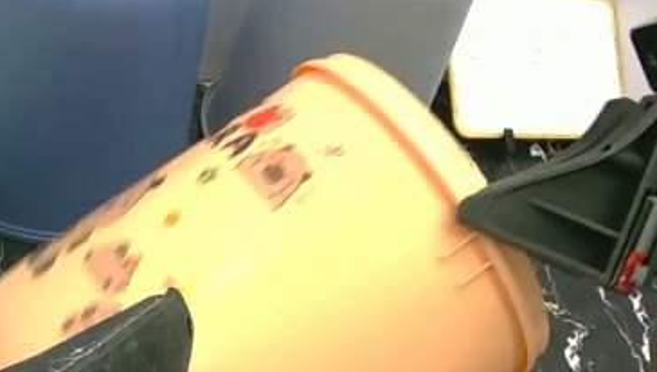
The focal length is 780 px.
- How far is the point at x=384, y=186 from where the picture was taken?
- Depth: 37.8 centimetres.
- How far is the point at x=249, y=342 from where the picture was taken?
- Depth: 35.7 centimetres.
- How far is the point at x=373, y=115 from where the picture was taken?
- Depth: 39.3 centimetres.
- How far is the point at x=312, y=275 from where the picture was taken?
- Depth: 36.6 centimetres.
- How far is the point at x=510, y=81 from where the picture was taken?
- Depth: 100.6 centimetres.
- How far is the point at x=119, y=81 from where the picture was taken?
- Depth: 62.4 centimetres.
